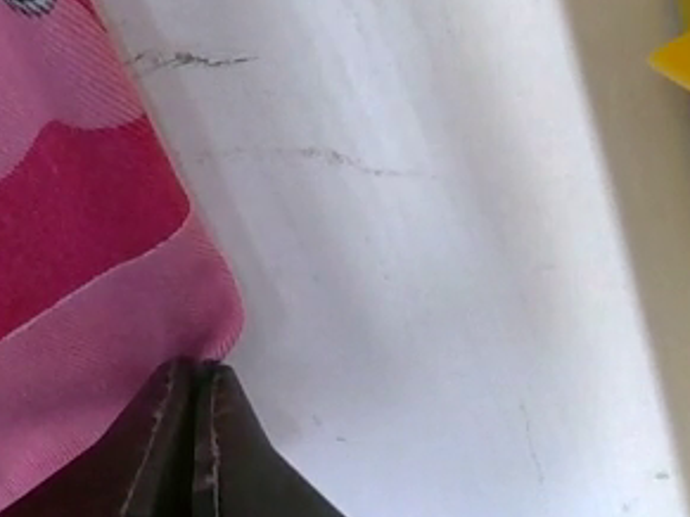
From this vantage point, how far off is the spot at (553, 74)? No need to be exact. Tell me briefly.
Maybe 140 mm.
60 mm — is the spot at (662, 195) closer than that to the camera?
No
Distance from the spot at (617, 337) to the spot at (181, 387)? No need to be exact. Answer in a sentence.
It comes to 83 mm.
